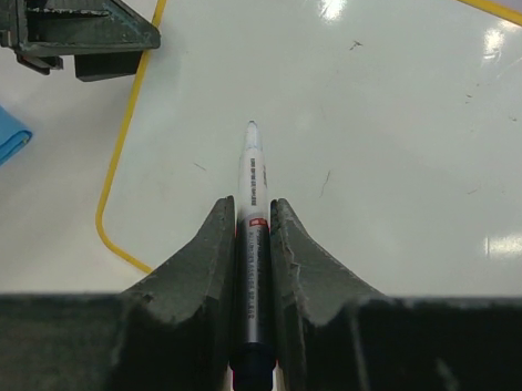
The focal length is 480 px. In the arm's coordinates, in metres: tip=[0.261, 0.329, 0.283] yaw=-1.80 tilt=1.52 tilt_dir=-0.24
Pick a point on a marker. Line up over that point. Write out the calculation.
Marker: at (252, 207)
Going straight down, the gripper lands at: (253, 207)
Offset right in the image ~ -0.001 m
Offset up in the image ~ -0.001 m
Image right, in the arm's axes = (cos(yaw), sin(yaw)) = (cos(-1.80), sin(-1.80)) = (-0.227, -0.974)
Image up, in the arm's axes = (-sin(yaw), cos(yaw)) = (0.974, -0.227)
Move = offset right * image right + offset up * image up = -0.001 * (-0.227, -0.974) + (-0.001) * (0.974, -0.227) = (-0.001, 0.001) m
Target = tip + move = (0.261, 0.329) + (-0.001, 0.001) = (0.260, 0.330) m
Distance to move = sqrt((-0.001)**2 + 0.001**2) = 0.001 m
Already lined up (within 0.02 m)? 0.001 < 0.02, so yes
